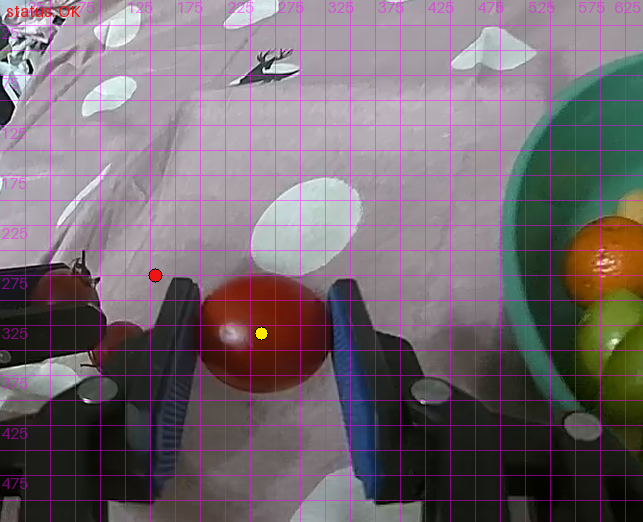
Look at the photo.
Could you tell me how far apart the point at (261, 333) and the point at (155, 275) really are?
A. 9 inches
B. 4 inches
A
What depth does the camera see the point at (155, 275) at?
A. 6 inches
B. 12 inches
B
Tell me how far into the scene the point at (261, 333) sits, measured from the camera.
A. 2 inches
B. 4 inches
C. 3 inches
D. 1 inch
B
